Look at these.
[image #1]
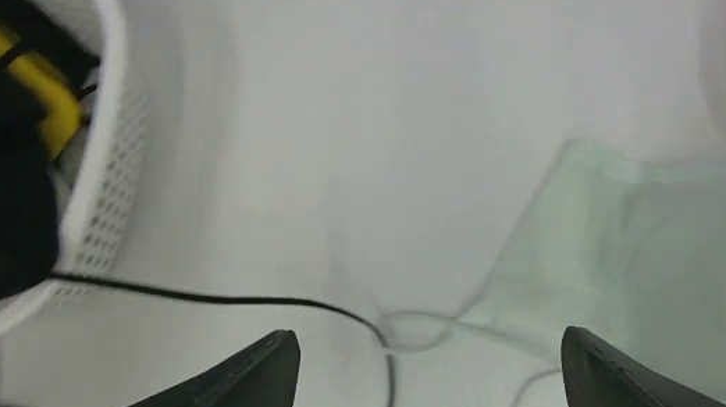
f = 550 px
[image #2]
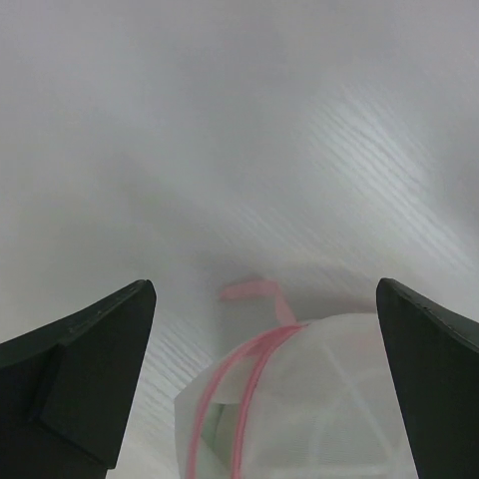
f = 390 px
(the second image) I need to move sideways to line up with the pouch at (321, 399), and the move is 3 cm to the right.
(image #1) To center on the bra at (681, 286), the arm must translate right.
